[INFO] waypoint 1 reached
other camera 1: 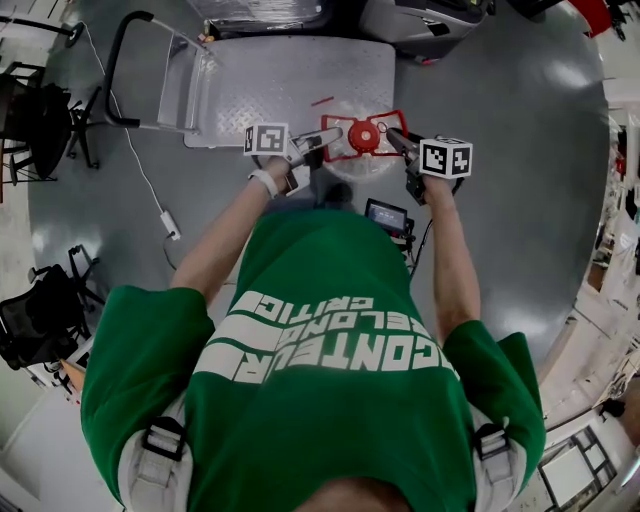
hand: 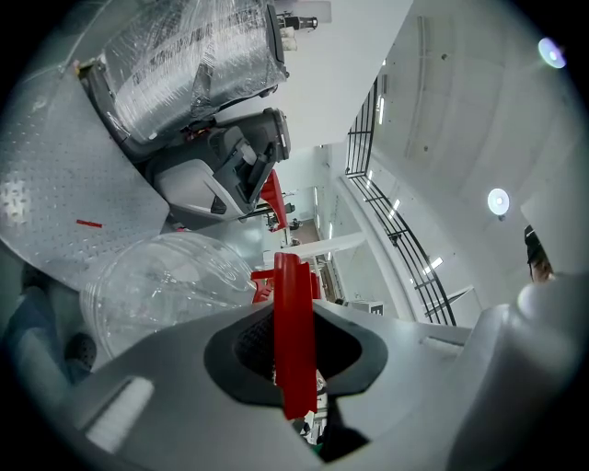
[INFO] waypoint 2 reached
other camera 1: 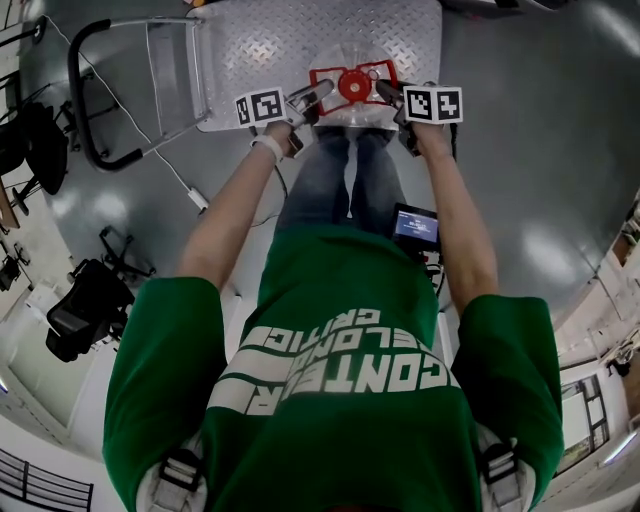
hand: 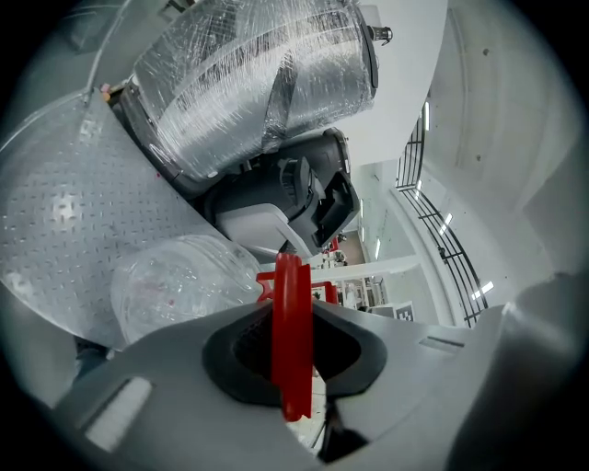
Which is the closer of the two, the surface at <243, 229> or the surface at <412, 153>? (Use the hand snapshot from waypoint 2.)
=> The surface at <243, 229>
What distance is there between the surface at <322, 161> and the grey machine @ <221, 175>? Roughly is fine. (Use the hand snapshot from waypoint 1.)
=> About 525 cm
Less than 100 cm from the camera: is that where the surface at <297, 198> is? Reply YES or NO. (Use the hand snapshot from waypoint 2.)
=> YES
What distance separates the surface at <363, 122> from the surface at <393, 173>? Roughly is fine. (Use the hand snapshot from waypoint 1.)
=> About 243 cm
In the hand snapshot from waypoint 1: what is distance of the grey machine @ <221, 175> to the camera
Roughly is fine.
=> About 65 cm
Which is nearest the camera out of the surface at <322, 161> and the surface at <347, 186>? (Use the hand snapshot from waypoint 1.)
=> The surface at <347, 186>
